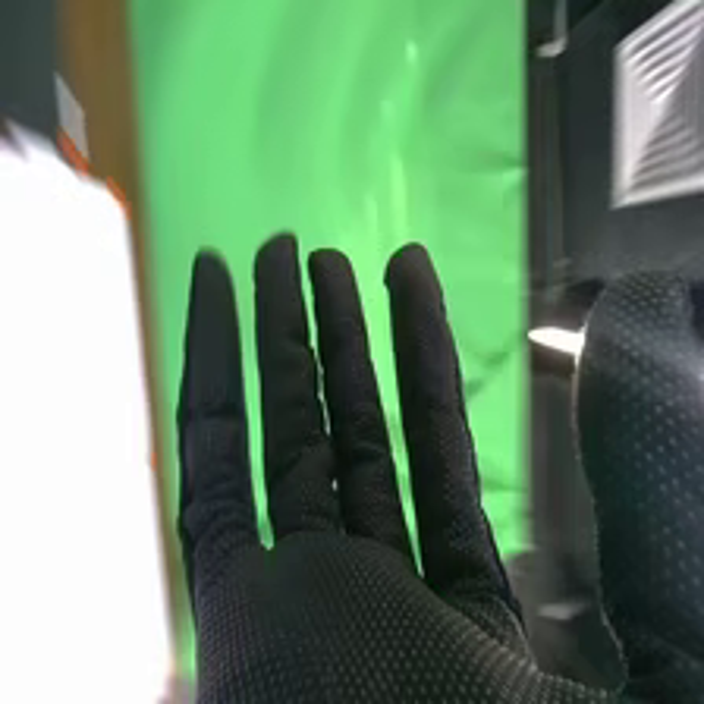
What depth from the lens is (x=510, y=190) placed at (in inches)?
50.08

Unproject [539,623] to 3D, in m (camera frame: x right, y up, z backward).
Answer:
(1.283, -1.078, -2.462)

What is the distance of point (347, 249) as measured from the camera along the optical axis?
1.212 m

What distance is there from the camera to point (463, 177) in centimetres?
124.8

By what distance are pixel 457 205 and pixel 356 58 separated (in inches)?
17.49

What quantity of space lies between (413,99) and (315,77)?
1.057 feet

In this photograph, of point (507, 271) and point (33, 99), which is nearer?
point (33, 99)

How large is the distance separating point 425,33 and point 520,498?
96.8 cm

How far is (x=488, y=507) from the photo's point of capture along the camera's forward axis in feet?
4.227

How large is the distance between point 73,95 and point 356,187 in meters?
0.966

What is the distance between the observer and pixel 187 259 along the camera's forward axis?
1138 millimetres

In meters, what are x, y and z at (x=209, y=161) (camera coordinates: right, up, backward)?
(-0.470, 0.339, -1.133)

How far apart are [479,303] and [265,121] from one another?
0.812 meters

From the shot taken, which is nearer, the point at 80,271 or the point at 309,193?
the point at 80,271

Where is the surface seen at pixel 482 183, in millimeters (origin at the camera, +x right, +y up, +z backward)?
(451, 332, -1258)

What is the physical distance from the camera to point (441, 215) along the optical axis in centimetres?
124.5

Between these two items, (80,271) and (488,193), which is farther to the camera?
(488,193)

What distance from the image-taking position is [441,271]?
125.3 centimetres

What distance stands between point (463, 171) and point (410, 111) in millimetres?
227

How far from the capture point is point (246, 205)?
1157mm

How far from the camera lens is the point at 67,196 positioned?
0.273 meters
